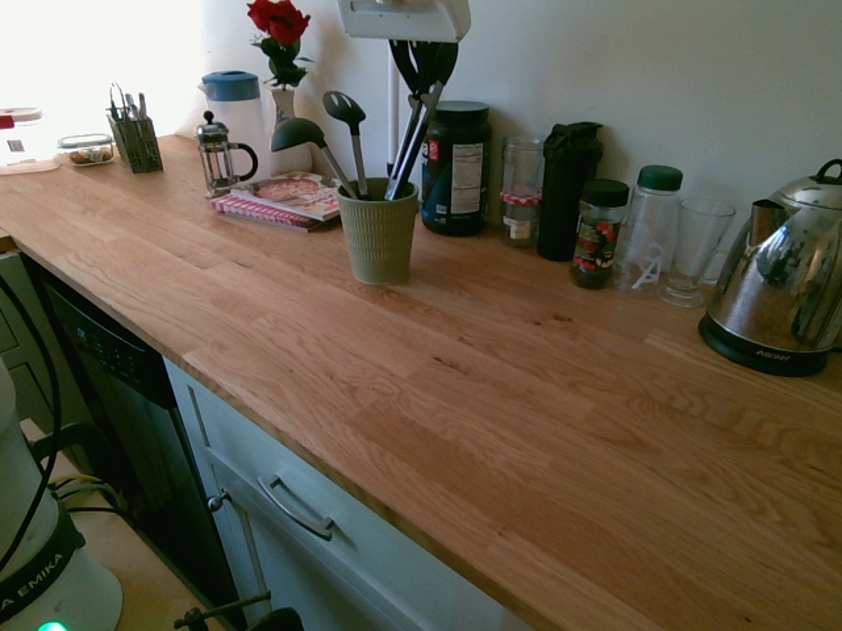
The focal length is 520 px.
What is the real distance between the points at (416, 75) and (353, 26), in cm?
11.4
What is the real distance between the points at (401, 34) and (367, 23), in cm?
5.6
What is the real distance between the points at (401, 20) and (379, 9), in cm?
3.7
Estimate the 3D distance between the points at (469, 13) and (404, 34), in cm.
9.6
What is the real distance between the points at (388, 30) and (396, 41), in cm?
2.1
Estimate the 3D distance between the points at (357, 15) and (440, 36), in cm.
13.3
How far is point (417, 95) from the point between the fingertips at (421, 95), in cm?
0.8
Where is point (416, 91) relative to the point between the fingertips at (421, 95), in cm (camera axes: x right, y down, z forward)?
-0.8, -0.2, -1.1
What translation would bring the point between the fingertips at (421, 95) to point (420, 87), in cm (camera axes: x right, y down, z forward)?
-0.2, -0.1, -2.6
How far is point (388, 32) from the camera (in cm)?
74.3
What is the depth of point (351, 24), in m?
0.762
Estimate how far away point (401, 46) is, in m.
0.760
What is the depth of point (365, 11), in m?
0.737
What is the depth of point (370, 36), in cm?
76.4
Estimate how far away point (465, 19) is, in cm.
69.0
